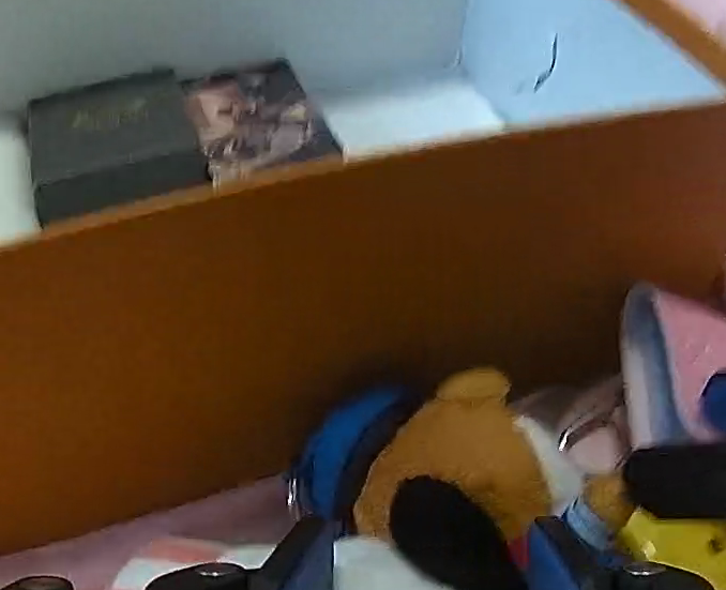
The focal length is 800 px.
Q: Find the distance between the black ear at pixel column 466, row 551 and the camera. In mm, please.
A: The camera is 160 millimeters from the black ear at pixel column 466, row 551.
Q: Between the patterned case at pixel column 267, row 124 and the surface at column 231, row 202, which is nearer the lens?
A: The surface at column 231, row 202 is in front.
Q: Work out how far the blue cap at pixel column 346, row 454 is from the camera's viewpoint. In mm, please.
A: It's 211 millimeters away.
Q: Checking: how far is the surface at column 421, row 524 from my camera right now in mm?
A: The camera is 166 millimeters from the surface at column 421, row 524.
